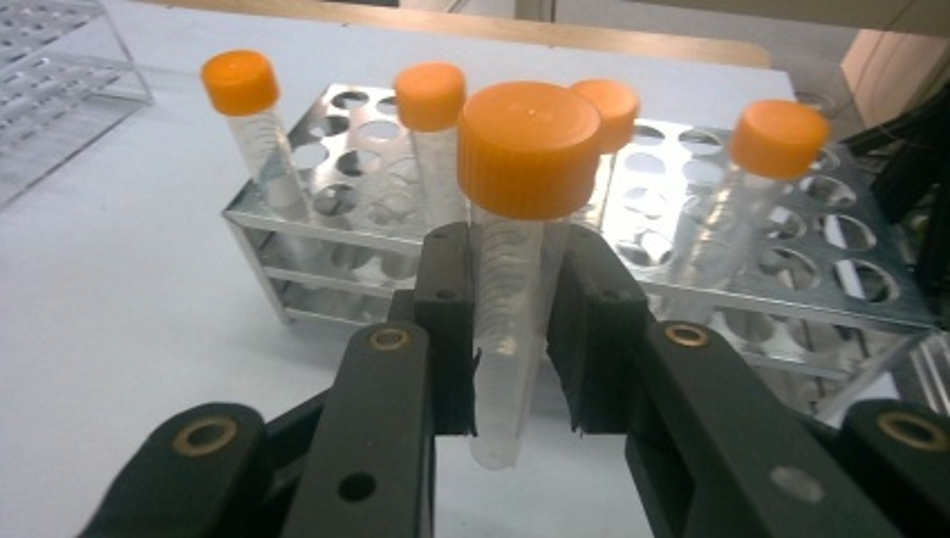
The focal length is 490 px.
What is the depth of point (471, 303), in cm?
7.8
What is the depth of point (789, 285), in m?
0.159
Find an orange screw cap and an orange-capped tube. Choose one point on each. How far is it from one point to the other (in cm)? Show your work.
Orange screw cap: pixel (615, 99), depth ≈ 12.8 cm
Orange-capped tube: pixel (529, 124), depth ≈ 6.2 cm
Difference across the image ≈ 4.0 cm
Depth difference = 12.8 − 6.2 = 6.6 cm
Straight-line distance = √(difference across the image² + depth difference²) = √(4.0² + 6.6²) = 7.7 cm
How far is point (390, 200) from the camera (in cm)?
18.9
